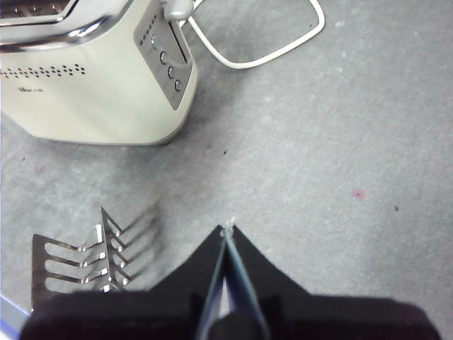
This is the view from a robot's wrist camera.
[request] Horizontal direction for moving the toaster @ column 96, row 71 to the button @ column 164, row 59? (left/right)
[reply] right
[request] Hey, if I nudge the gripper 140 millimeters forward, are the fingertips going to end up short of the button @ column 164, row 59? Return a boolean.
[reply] true
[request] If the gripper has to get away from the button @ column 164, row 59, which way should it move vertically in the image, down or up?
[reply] down
